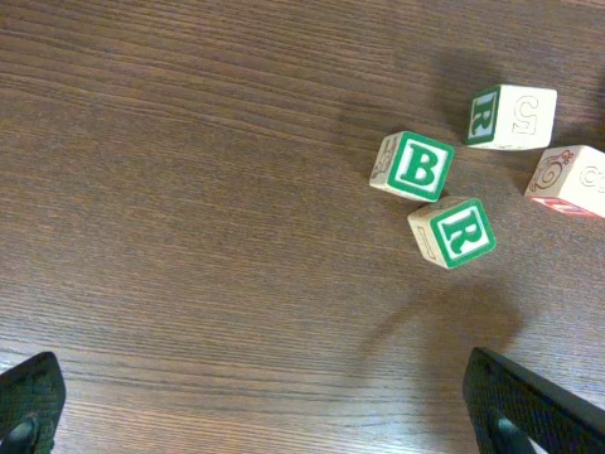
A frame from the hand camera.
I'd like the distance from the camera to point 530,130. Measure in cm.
Roughly 22.3cm
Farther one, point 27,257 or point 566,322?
Point 566,322
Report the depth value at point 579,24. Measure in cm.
Roughly 25.5cm
